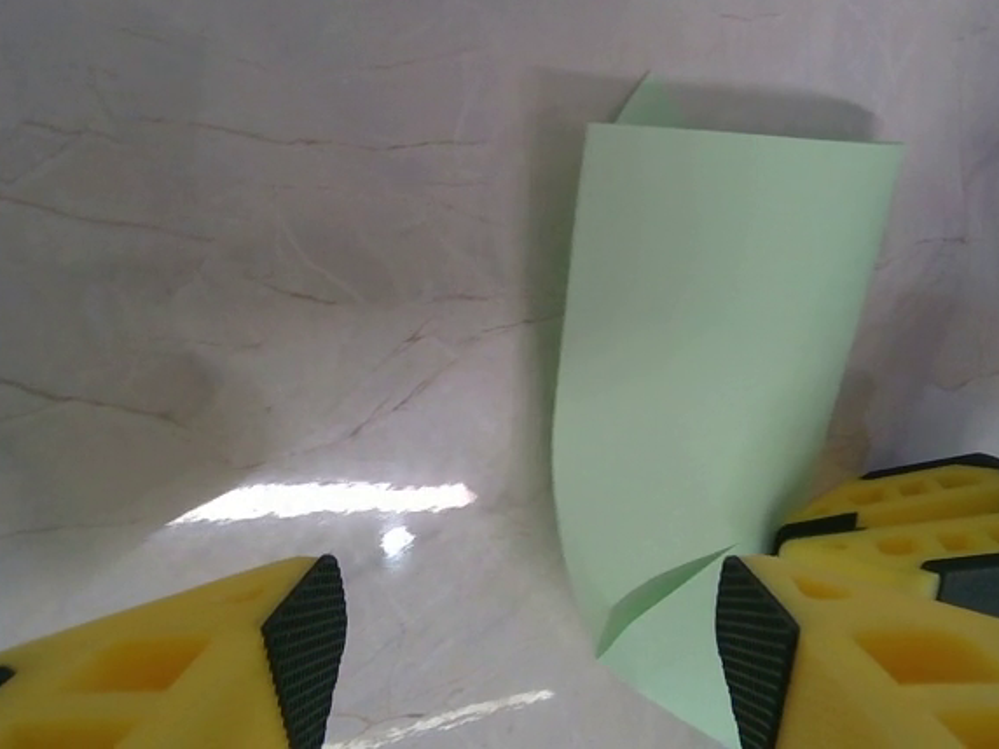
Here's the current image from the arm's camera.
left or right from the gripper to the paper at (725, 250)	right
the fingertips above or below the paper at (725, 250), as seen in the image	below
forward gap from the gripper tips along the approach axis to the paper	7.2 centimeters
